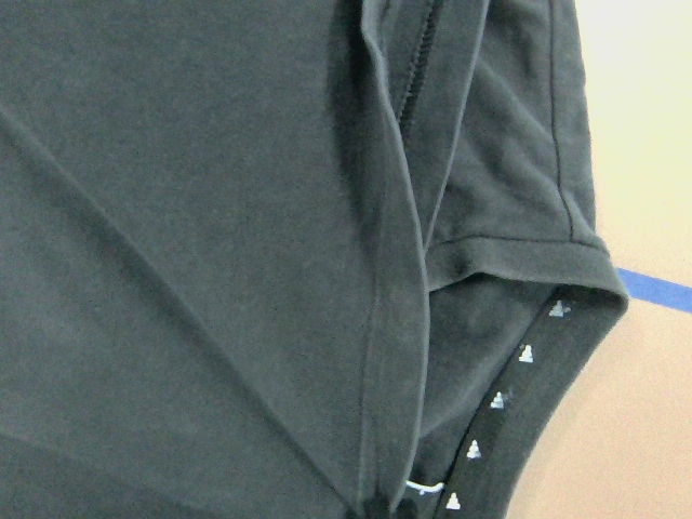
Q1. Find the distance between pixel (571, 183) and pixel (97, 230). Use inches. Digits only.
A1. 6.8

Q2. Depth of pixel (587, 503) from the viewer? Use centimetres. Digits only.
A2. 19.3

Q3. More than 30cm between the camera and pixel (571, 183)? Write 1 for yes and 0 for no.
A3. 0

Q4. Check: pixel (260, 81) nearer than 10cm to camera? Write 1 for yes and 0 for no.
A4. 0

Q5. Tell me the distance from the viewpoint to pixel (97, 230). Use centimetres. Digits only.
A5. 17.2

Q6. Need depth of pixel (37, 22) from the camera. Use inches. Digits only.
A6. 6.9

